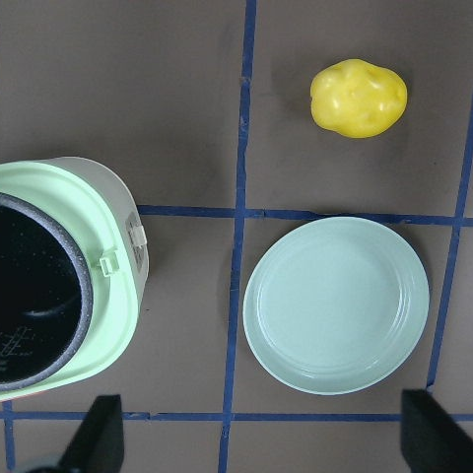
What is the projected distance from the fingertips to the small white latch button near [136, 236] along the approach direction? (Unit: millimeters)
211
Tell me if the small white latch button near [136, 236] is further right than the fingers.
Nope.
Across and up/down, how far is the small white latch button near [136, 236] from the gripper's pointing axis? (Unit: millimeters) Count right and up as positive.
[-84, 39]
